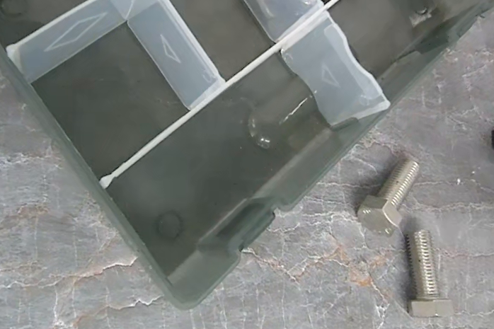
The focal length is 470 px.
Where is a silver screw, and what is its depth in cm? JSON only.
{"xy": [381, 217], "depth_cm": 28.7}
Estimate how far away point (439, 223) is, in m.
0.325
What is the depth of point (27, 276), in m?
0.239
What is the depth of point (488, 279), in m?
0.329
